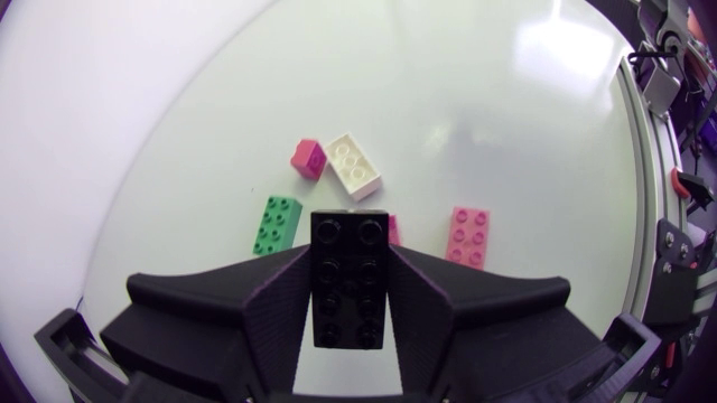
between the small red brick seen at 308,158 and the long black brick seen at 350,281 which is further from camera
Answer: The small red brick, by depth.
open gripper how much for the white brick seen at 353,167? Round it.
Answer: Around 3 centimeters across.
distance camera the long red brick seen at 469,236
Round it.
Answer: It's roughly 17 centimeters from the lens.
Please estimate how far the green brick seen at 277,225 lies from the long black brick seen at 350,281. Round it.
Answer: It's about 15 centimeters.
